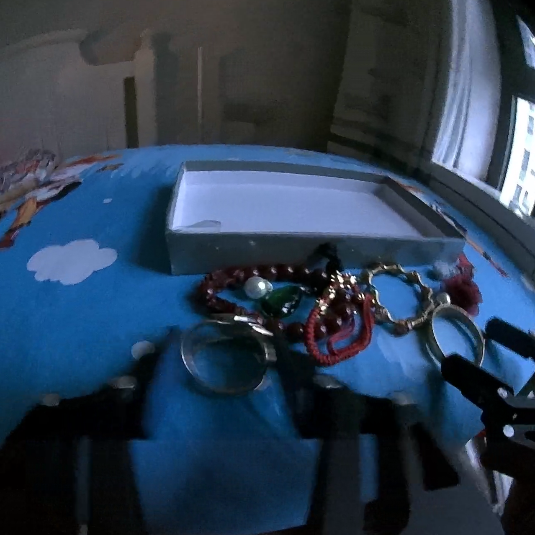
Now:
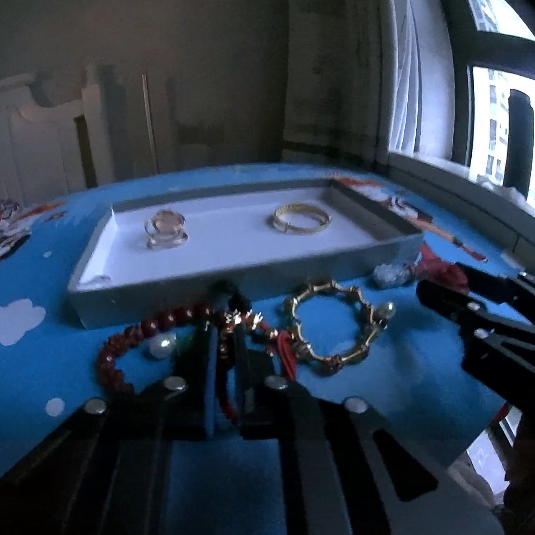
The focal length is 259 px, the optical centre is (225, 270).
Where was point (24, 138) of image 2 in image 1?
[68, 93]
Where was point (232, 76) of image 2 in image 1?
[286, 63]
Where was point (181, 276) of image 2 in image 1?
[288, 233]
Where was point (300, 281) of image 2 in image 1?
[371, 259]
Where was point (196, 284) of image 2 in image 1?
[298, 242]
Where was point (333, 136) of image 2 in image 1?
[379, 138]
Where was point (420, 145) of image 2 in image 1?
[459, 162]
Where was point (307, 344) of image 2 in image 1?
[385, 308]
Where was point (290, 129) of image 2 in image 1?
[338, 124]
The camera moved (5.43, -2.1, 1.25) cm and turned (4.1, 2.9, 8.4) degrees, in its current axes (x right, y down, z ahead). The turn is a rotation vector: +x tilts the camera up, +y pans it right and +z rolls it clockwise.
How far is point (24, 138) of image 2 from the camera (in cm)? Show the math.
Same point in image 1: (68, 93)
Lens distortion: too large to triangulate
Estimated depth: about 69.3 cm
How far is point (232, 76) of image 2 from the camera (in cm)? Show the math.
Same point in image 1: (286, 63)
Lens distortion: too large to triangulate
Estimated depth: about 77.9 cm
